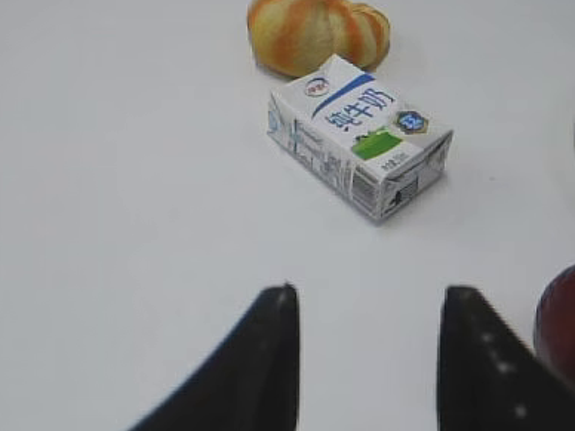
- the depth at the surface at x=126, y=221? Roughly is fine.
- 43 cm.
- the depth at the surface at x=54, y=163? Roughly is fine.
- 46 cm.
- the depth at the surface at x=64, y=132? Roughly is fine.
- 48 cm.
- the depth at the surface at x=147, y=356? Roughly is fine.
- 38 cm.
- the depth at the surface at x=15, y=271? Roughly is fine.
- 42 cm.
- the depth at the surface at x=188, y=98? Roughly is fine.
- 50 cm.
